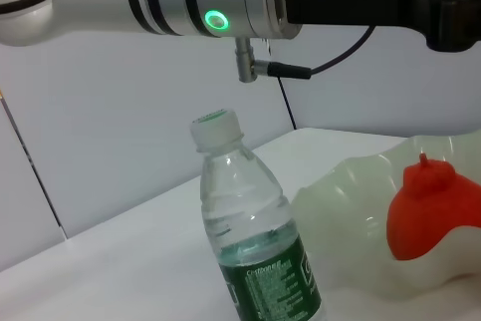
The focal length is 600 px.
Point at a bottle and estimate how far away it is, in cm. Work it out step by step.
Pixel: (250, 227)
Opposite edges: (214, 252), (295, 224)
Span in pixels = sqrt((295 - 214)^2 + (252 - 224)^2) = 86 px
Actual span ≈ 5.6 cm
Depth = focal length * actual span / span in pixels = 600 * 5.6 / 86 = 39.1 cm
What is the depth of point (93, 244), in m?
0.783
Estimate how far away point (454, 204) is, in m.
0.435
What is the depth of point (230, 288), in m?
0.406
